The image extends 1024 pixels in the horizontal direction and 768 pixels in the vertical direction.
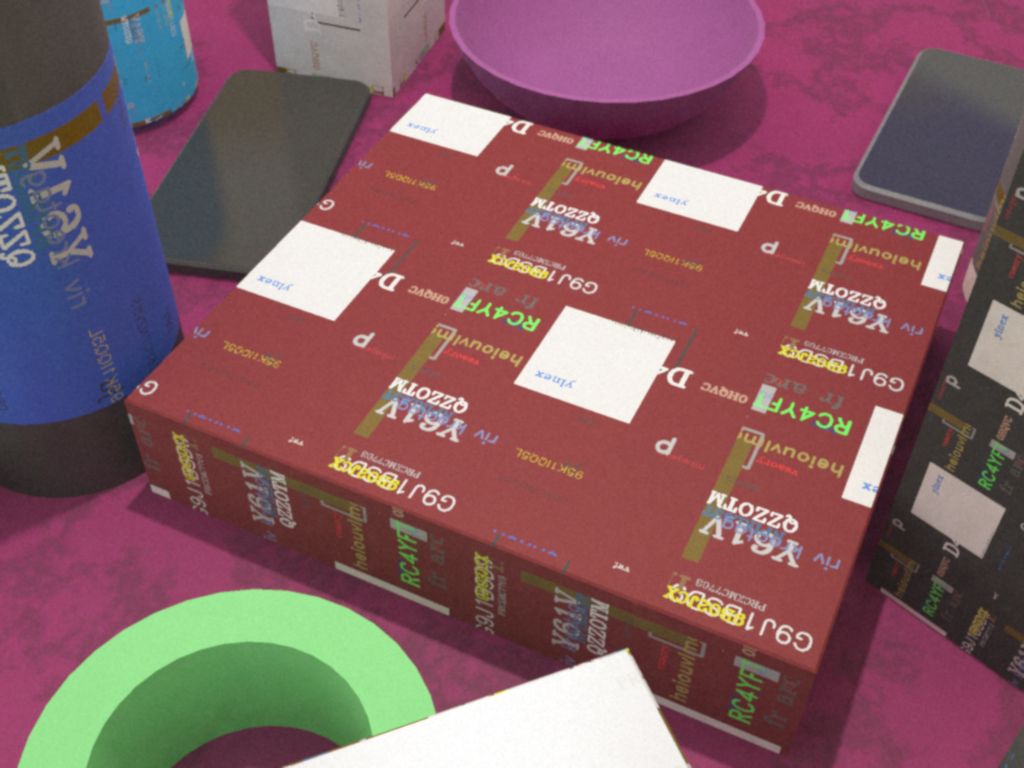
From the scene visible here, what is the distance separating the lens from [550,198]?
0.494 metres

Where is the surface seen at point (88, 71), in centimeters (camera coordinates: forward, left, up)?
(35.7, 12.4, 9.2)

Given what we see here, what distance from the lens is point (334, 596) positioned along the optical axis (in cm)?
41.7

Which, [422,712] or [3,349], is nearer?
[422,712]

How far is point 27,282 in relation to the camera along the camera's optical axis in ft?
1.235

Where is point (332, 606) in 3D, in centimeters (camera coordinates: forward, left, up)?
(35.7, 5.3, -6.5)

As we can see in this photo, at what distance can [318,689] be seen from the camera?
0.359 m

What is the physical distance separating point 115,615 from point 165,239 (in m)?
0.193

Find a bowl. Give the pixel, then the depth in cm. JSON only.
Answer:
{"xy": [608, 59], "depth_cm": 65.8}

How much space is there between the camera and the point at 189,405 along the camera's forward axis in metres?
0.411

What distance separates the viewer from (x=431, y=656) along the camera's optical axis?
40.0 centimetres

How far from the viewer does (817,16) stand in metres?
0.702

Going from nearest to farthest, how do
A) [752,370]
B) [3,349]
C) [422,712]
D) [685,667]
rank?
[422,712]
[685,667]
[3,349]
[752,370]

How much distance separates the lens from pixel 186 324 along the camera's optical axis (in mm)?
513

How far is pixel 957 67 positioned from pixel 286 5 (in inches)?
13.97

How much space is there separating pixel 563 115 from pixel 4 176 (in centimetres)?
28.2

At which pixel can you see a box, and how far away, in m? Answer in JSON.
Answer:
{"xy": [566, 401], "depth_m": 0.414}

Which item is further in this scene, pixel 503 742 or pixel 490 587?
pixel 490 587

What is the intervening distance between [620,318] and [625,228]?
0.053m
